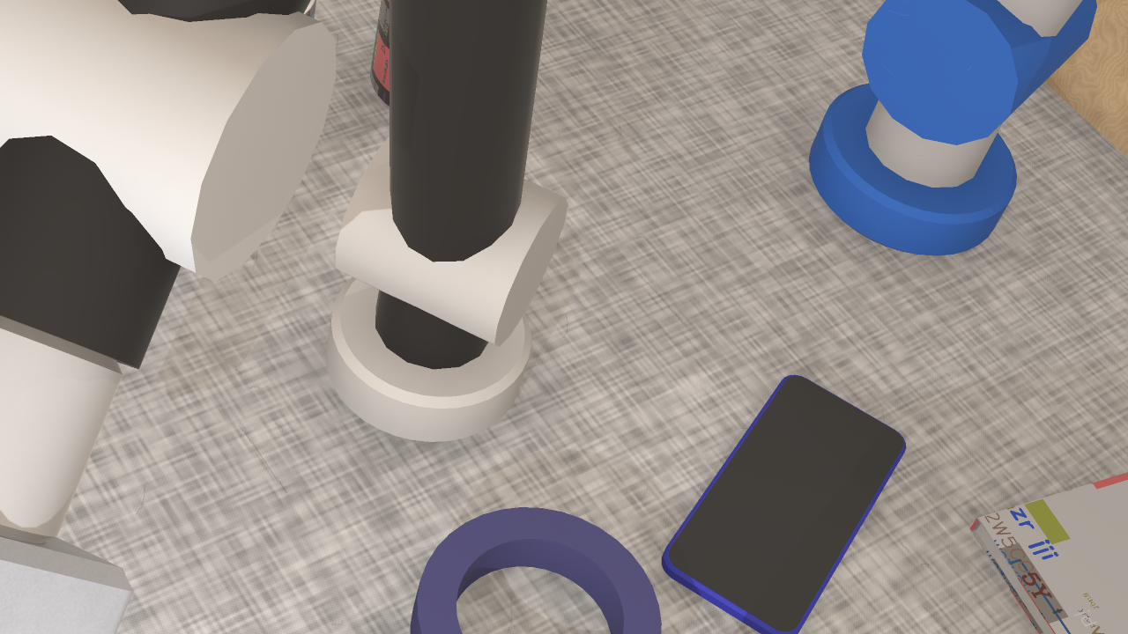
What's the as-the-crow-flies distance from the surface at 96,27 to the phone at 784,507 (cm)? 49.7 cm
depth of the phone at 784,507
Report lengths in cm. 82.8 cm
Is the surface at 911,531 farther from the camera than the surface at 96,27, or is it the other way around? the surface at 911,531
How far back from the lens is the surface at 492,593 (cm)? 77.2 cm
the surface at 152,187 further from lens than the surface at 372,394
(Y/N) N
Between the surface at 492,593 and the surface at 372,394, what's the distance (cm)? 11.1 cm
Please report the distance between the lens and the surface at 449,383. Report lengths in cm. 80.2 cm
How much distance lies between the surface at 152,187 and the surface at 911,531, point to point (cm)? 52.8 cm
